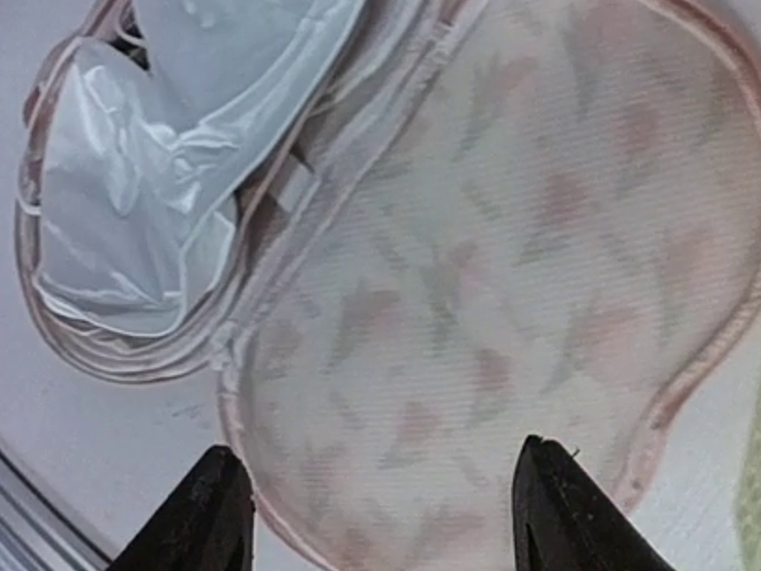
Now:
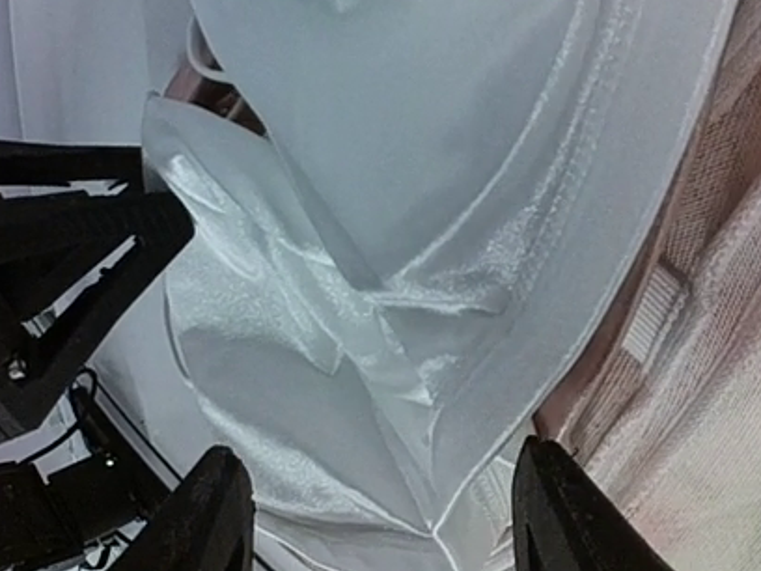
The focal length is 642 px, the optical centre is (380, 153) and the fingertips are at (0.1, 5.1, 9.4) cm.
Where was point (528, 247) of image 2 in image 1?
[254, 121]
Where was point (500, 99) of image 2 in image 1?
[256, 68]
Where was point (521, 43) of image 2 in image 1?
[269, 51]
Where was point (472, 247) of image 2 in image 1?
[236, 117]
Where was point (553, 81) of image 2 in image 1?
[276, 64]
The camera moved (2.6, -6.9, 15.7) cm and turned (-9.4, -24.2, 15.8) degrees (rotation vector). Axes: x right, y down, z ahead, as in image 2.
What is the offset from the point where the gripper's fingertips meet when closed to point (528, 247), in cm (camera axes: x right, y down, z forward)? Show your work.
Same point in image 1: (254, 121)
Lens distortion: small
With the camera's turn undone = (254, 121) rotated by (9.4, 24.2, -15.8) degrees = (507, 11)
Parallax in y = 11 − 247 = -236 px
Pixels from centre = 11 − 153 = -142 px
Depth = (focal length × move down − pixels from centre × move ahead) ÷ parallax = (642 × (-6.9) − (-142) × 15.7) ÷ (-236) = (-4429.8 − (-2229.4)) ÷ (-236) = -2200.4 ÷ (-236) = 9.3 cm
Right of the camera = (x − centre x) × depth ÷ focal length = (528 − 380) × 9.3 ÷ 642 = 2.1 cm
Down from the camera = (y − centre y) × depth ÷ focal length = (247 − 153) × 9.3 ÷ 642 = 1.4 cm
Offset = (right, down, depth) − fingertips = (2.1, 1.4, 9.3) − (0.1, 5.1, 9.4) = (2.0, -3.7, -0.1) cm
Between the fingers? no
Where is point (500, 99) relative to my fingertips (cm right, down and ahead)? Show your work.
Same point in image 1: (256, 68)
Lens distortion: small
With the camera's turn undone = (256, 68) rotated by (9.4, 24.2, -15.8) degrees = (494, -42)
Parallax in y = -42 − 99 = -141 px
Pixels from centre = -42 − 153 = -195 px
Depth = (focal length × move down − pixels from centre × move ahead) ÷ parallax = (642 × (-6.9) − (-195) × 15.7) ÷ (-141) = (-4429.8 − (-3061.5)) ÷ (-141) = -1368.3 ÷ (-141) = 9.7 cm
Right of the camera = (x − centre x) × depth ÷ focal length = (500 − 380) × 9.7 ÷ 642 = 1.8 cm
Down from the camera = (y − centre y) × depth ÷ focal length = (99 − 153) × 9.7 ÷ 642 = -0.8 cm
Offset = (right, down, depth) − fingertips = (1.8, -0.8, 9.7) − (0.1, 5.1, 9.4) = (1.7, -5.9, 0.3) cm
Between the fingers? no
